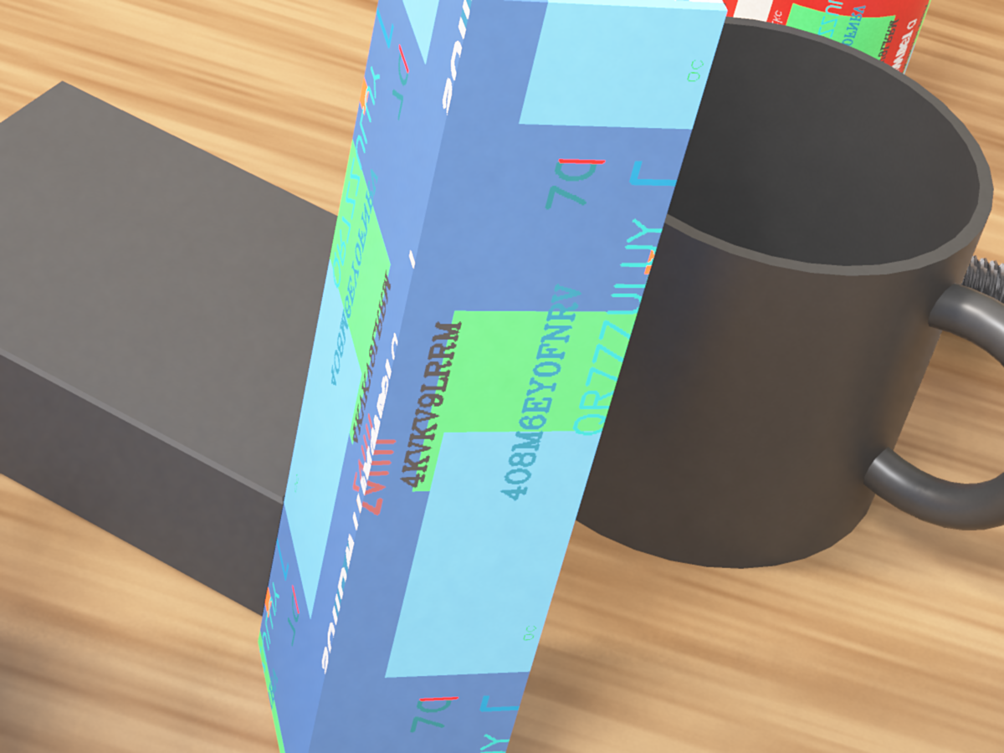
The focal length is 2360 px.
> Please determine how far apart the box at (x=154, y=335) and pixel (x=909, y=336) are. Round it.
Looks like 15 cm.
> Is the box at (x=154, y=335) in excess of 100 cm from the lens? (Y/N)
N.
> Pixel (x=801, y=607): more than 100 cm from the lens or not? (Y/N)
N.
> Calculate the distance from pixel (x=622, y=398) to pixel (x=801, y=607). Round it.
Roughly 6 cm.
